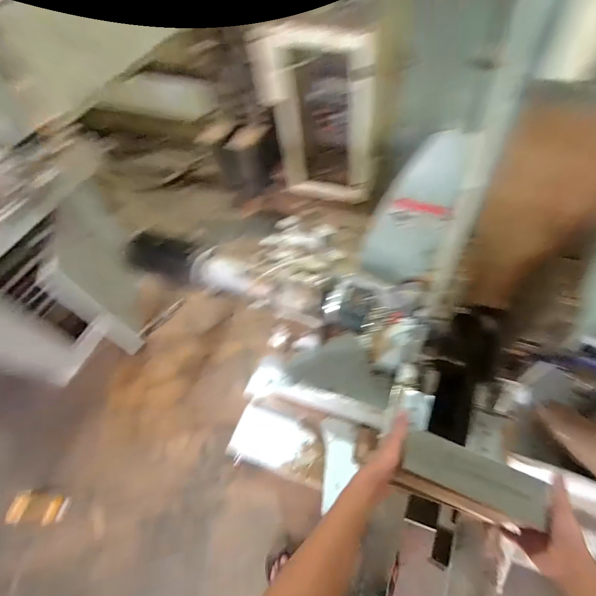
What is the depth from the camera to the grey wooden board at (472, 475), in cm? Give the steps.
Edge pixels: (402, 456), (548, 507)
Physical span across the line of sight ≈ 23.4 cm
Span in the image = √((548 − 402)² + (507 − 456)²) = 155 px
Focal length ≈ 320 px
Distance from the camera = focal length × physical span ÷ span in the image = 320 × 23.4 ÷ 155 = 48.3 cm
